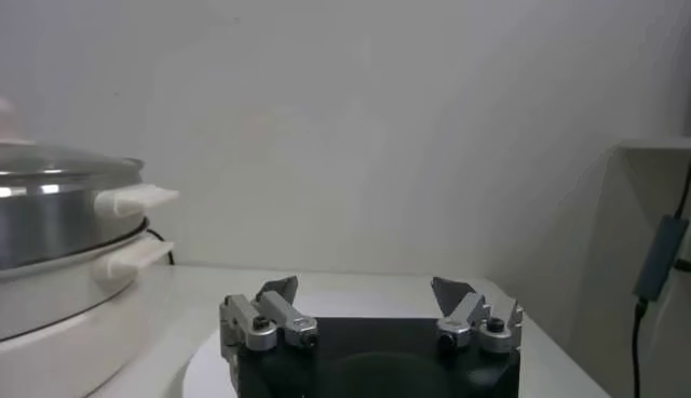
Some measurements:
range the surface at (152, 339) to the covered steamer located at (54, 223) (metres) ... 0.220
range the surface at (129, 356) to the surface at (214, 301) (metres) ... 0.173
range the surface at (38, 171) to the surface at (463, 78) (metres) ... 0.619
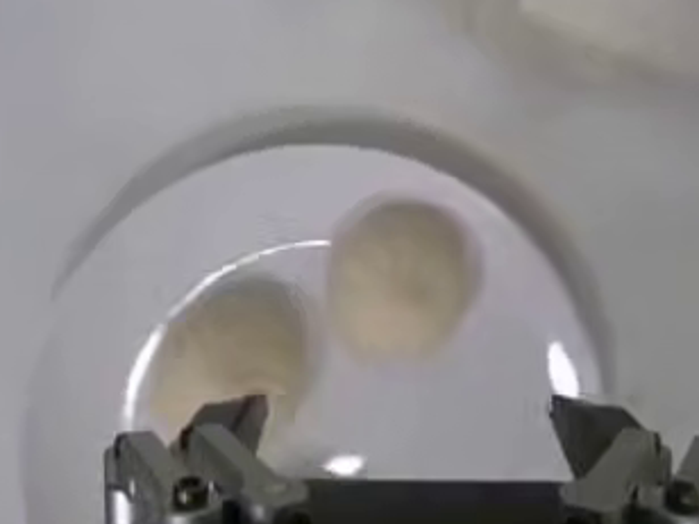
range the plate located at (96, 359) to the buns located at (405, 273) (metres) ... 0.161
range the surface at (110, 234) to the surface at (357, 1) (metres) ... 0.176
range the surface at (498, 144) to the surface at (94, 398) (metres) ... 0.246
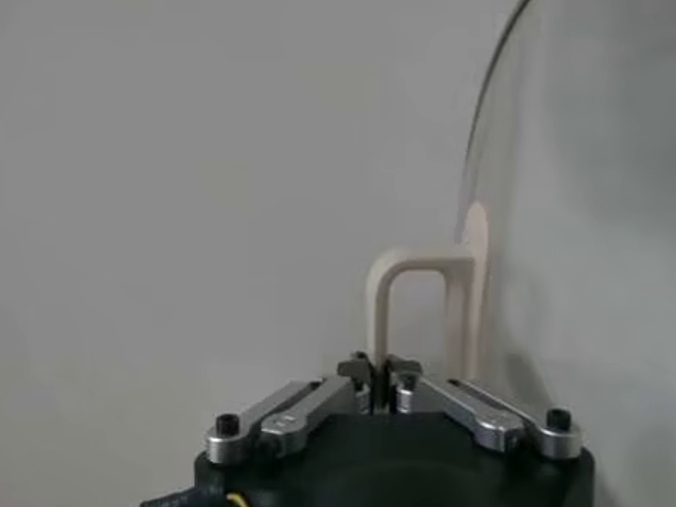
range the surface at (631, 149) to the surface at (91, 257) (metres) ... 0.578
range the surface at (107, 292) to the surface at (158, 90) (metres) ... 0.255
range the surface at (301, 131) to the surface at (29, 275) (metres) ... 0.382
